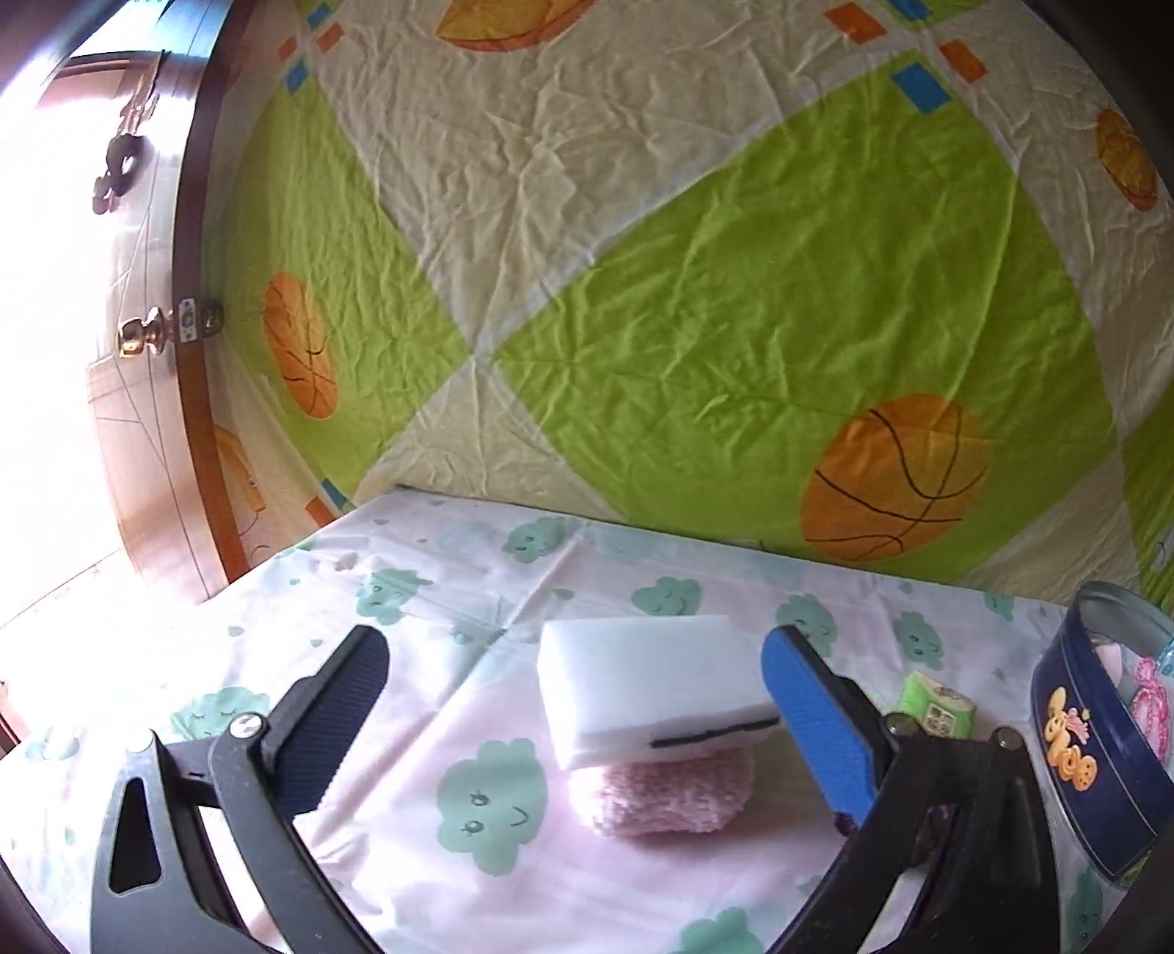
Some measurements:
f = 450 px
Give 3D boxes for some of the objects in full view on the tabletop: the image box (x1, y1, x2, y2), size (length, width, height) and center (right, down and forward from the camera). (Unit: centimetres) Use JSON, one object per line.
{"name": "pink fuzzy cloth", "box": [570, 748, 754, 837], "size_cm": [6.9, 2.4, 3.1], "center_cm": [2.9, 12.3, 13.3]}

